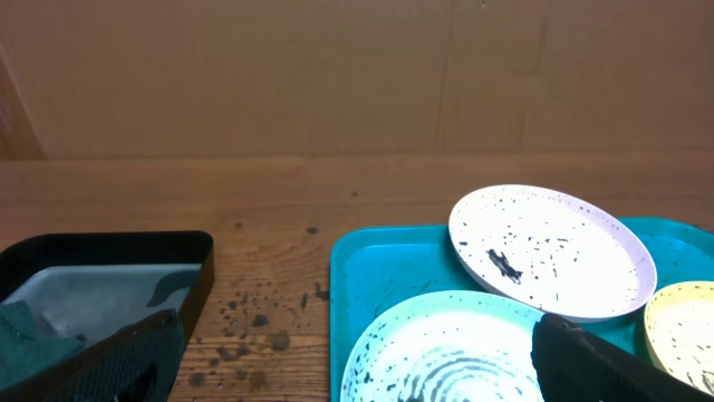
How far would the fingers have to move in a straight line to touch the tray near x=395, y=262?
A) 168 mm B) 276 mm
B
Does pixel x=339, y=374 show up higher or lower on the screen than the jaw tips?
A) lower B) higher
A
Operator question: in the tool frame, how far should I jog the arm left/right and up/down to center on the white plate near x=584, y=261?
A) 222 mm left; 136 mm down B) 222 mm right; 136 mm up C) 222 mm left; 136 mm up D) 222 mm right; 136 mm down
D
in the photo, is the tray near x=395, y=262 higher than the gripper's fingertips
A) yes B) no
A
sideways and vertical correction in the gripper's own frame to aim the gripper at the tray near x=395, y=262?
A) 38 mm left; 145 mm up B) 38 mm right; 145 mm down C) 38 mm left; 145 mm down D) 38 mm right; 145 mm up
B
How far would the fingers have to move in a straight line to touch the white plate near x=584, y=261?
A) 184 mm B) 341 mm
B
